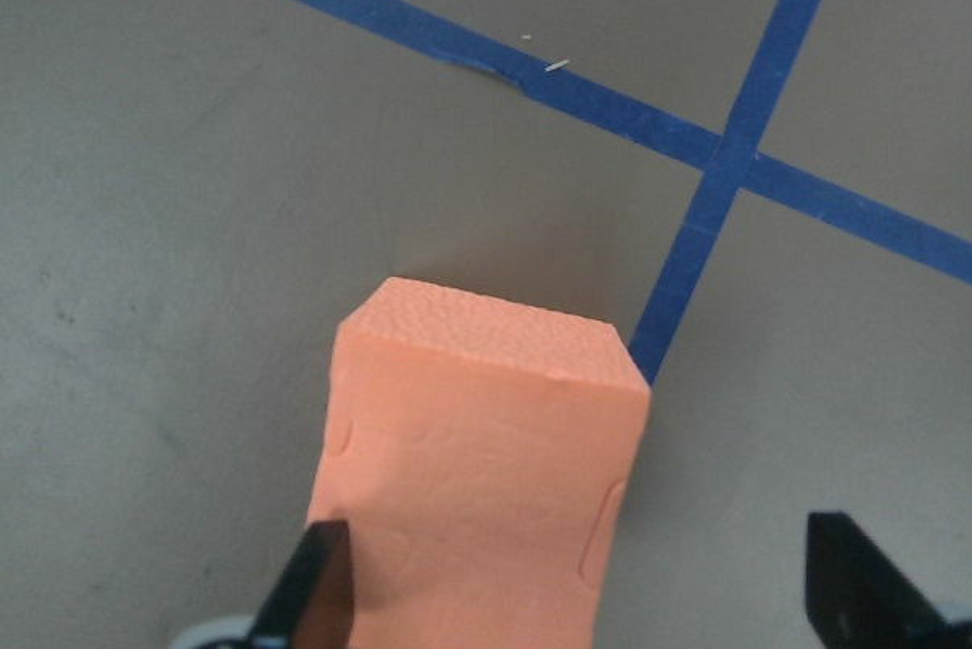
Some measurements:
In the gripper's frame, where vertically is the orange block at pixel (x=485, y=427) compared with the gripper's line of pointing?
31 mm up
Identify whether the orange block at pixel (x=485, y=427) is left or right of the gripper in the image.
left
